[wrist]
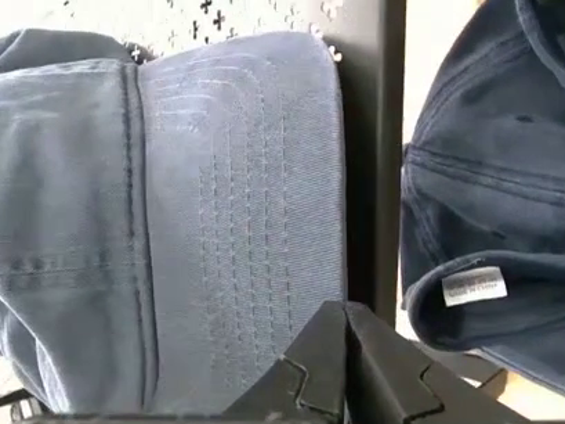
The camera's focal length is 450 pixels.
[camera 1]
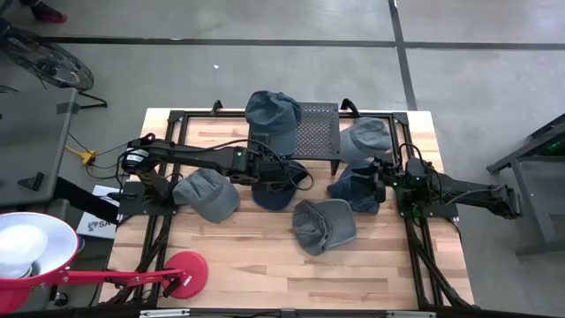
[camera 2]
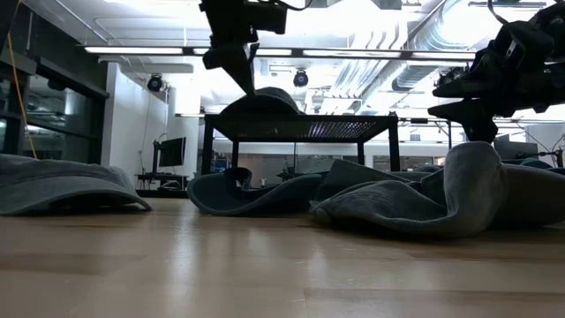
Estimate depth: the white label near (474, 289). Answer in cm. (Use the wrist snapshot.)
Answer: 23.3 centimetres
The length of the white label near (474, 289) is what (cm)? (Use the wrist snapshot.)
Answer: 3.1 centimetres
